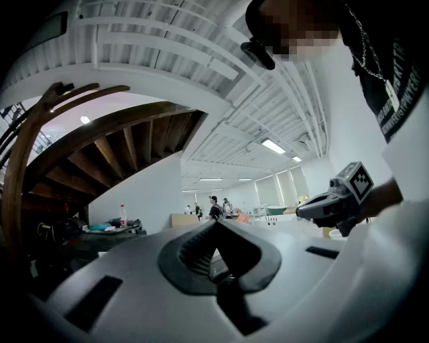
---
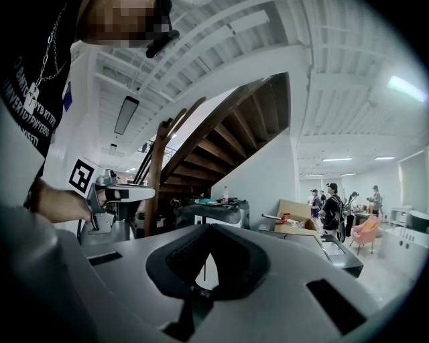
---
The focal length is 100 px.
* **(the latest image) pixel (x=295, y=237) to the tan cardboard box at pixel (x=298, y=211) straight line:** 3 ft
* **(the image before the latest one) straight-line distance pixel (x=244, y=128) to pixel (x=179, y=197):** 7 ft
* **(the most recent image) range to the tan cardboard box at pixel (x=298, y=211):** 4 ft
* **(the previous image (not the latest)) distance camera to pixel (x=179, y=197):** 7 ft
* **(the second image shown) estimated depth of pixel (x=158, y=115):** 5 ft
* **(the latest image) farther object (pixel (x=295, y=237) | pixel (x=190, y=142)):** pixel (x=190, y=142)
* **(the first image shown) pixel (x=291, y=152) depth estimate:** 12 ft
